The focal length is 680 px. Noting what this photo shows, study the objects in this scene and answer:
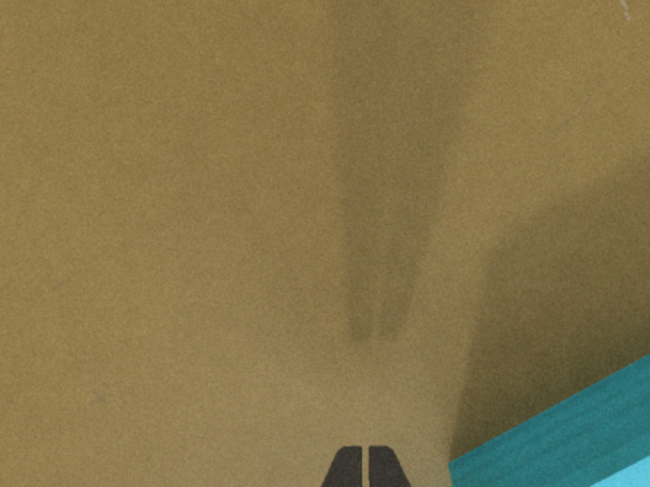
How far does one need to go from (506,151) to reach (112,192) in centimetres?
5.9

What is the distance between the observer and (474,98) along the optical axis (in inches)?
3.76

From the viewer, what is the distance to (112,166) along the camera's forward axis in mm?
101

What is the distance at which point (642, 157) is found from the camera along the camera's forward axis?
0.323 ft

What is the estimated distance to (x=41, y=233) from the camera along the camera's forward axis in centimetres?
10.5

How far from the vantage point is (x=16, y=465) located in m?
0.12

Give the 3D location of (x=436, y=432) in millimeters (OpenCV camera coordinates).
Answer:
(20, 33, 120)

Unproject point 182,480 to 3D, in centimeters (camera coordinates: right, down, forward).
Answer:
(-2.5, 4.2, 12.4)

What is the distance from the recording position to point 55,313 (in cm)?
11.1

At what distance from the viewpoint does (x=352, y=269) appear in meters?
0.11

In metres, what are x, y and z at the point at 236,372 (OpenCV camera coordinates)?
(-0.015, 0.021, 0.115)

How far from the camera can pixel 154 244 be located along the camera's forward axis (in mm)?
106

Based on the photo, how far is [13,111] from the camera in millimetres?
98
